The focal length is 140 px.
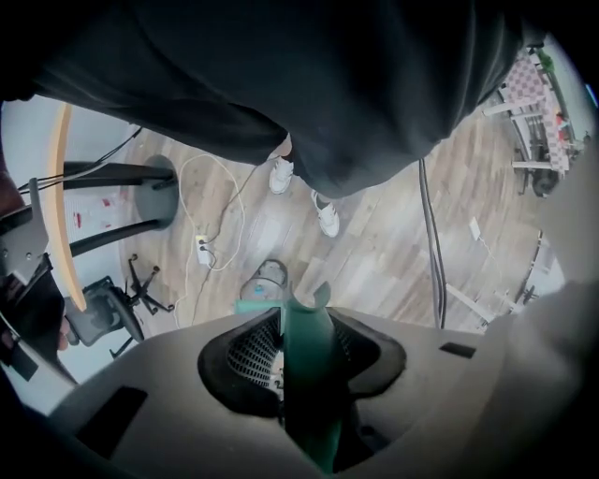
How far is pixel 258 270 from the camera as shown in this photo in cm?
87.0

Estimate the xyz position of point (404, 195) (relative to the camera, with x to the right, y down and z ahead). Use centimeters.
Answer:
(66.2, -28.2, 75.1)

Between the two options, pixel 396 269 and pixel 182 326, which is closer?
pixel 396 269

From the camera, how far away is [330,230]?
75.6 cm

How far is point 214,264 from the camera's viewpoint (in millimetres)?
875

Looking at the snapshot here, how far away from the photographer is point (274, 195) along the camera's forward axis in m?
0.77

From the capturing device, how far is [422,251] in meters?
0.84

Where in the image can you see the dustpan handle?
(309, 378)

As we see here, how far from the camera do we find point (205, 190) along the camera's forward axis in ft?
2.50

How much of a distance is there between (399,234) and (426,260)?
14.74 inches

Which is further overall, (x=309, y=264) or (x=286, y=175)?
(x=309, y=264)

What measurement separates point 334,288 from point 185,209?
1.14 m

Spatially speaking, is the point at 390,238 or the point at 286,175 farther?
the point at 390,238

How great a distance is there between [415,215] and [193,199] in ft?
4.80

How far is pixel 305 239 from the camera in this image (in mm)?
830

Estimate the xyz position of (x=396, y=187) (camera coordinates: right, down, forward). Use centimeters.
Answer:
(59.2, -32.1, 74.2)

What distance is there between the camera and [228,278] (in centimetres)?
90.1

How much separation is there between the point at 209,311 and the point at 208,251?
0.57 metres
